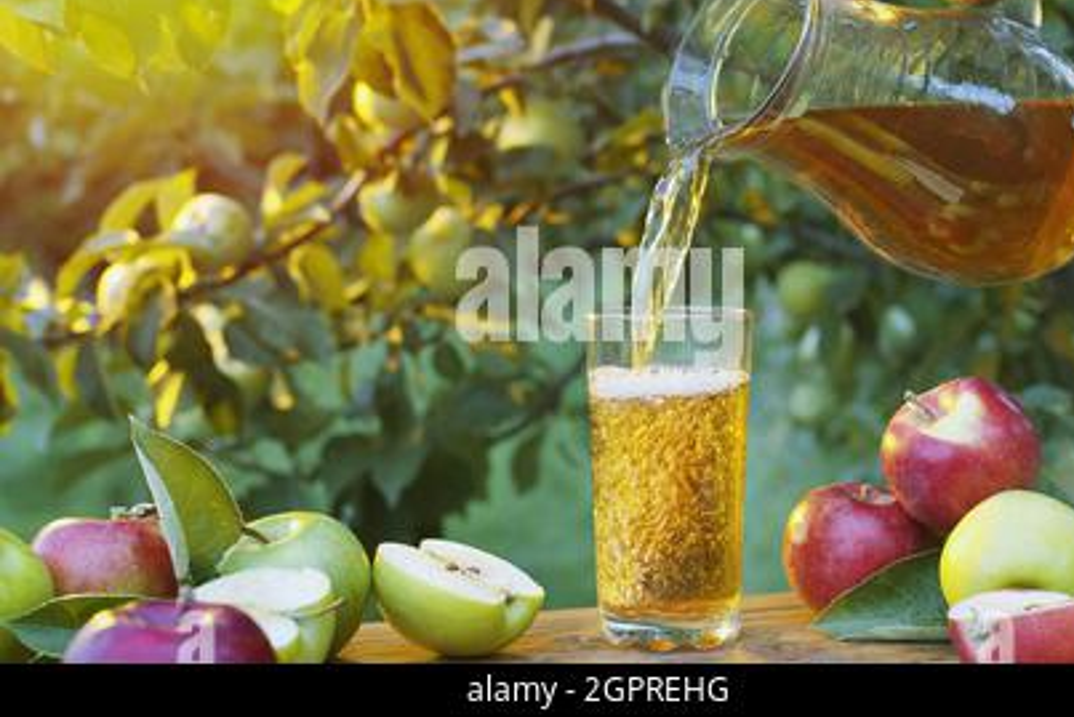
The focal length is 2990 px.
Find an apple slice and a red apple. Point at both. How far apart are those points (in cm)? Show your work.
Apple slice: pixel (1035, 627), depth ~ 123.8 cm
Red apple: pixel (171, 635), depth ~ 112.5 cm
Difference across the image ~ 34.1 cm
Depth difference = 123.8 - 112.5 = 11.3 cm
Total distance = sqrt(difference across the image**2 + depth difference**2) = sqrt(34.1**2 + 11.3**2) = 35.9 cm
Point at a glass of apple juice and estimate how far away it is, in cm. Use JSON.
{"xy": [670, 475], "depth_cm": 135.1}
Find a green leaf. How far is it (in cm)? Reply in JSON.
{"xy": [187, 502], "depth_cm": 127.7}
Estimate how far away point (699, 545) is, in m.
1.351
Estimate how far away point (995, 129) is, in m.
1.398
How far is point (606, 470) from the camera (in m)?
1.370
